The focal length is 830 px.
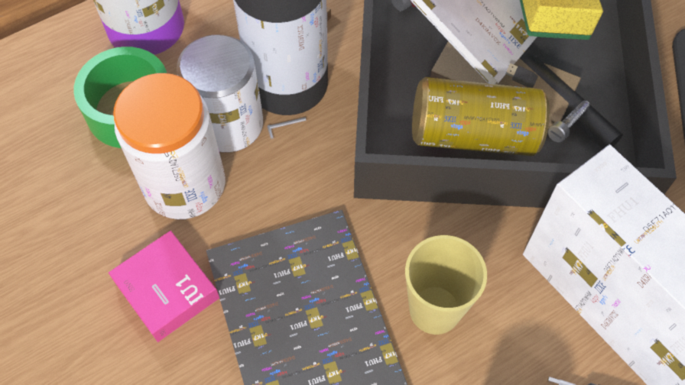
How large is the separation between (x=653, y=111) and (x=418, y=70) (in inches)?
9.81

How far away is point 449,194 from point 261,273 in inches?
7.93

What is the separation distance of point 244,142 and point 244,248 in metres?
0.118

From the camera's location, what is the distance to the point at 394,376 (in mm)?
754

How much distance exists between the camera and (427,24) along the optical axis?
0.949 metres

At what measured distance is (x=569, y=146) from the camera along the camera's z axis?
874 mm

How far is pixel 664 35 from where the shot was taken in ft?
3.101

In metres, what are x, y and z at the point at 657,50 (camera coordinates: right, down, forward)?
(0.318, -0.144, 0.843)

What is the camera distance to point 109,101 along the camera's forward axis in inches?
35.56

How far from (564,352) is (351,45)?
406 millimetres

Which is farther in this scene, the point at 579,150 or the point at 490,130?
the point at 579,150

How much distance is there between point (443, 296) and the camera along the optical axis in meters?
0.796

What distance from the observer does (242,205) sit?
84.5 centimetres

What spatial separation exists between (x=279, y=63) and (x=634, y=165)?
0.381 m

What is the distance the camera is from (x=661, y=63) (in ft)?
3.043

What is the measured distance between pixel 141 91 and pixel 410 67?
31.6cm

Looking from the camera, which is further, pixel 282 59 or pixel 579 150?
pixel 579 150

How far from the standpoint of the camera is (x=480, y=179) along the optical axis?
0.799 m

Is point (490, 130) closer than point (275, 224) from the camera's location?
Yes

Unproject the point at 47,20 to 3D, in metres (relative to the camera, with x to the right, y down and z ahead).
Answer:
(-0.338, -0.198, 0.954)

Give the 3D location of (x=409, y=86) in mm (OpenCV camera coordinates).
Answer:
(73, -116, 909)
